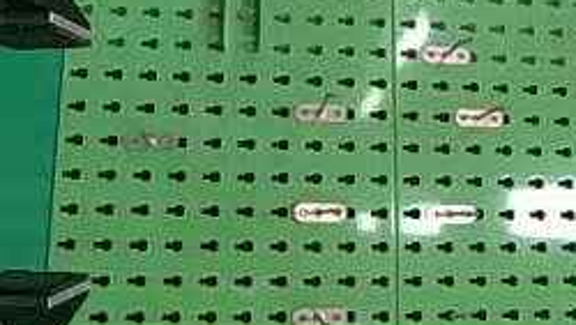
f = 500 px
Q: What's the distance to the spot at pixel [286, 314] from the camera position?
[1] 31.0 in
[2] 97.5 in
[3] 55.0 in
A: 1
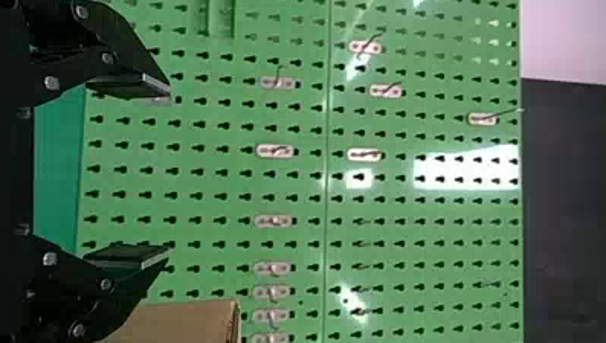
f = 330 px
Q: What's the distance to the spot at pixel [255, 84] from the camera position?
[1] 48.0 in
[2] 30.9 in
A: 2
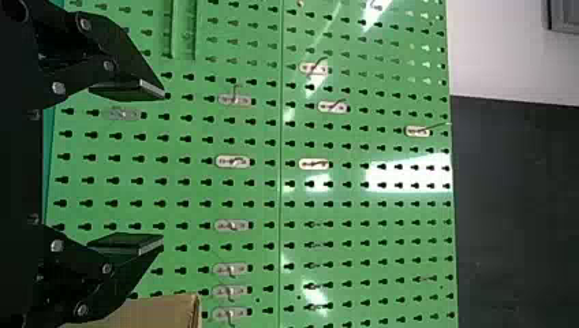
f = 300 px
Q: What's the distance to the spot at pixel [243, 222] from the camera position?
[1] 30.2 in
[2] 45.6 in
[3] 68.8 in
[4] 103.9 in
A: 1
